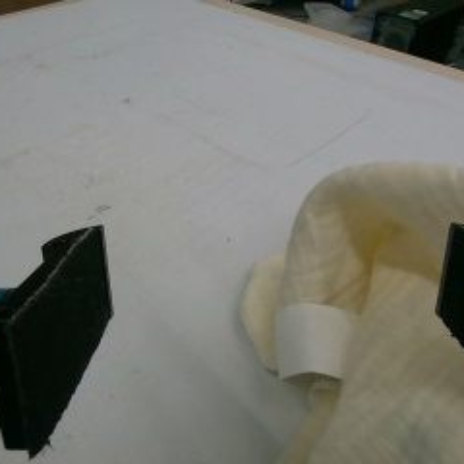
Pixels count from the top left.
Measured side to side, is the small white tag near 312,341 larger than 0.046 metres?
No.

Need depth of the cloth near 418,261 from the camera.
0.160 metres.

